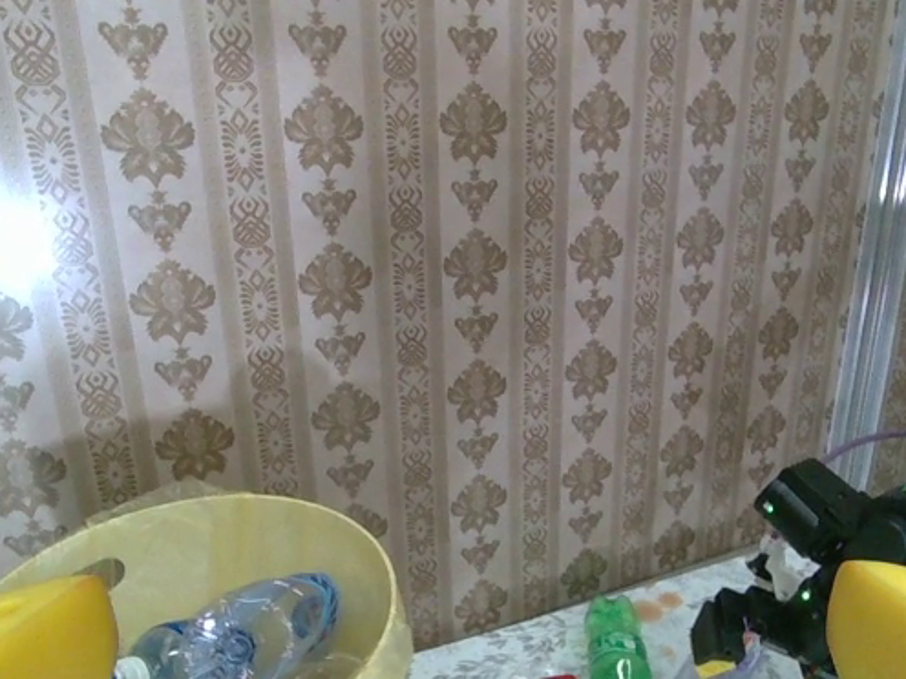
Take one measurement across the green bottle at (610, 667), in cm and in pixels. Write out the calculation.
Real span ≈ 5.6 cm
Edges: (591, 669), (647, 664)
Apparent span = √((647 - 591)² + (669 - 664)²) = 56 px
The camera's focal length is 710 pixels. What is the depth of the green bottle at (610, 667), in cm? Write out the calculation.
Distance from the camera = focal length × real span / apparent span = 710 × 5.6 / 56 = 71.0 cm
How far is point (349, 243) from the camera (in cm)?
65.0
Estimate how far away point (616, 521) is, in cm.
88.6
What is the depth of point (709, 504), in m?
0.945
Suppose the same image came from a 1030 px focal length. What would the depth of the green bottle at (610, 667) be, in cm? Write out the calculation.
Distance from the camera = focal length × real span / apparent span = 1030 × 5.6 / 56 = 103.0 cm
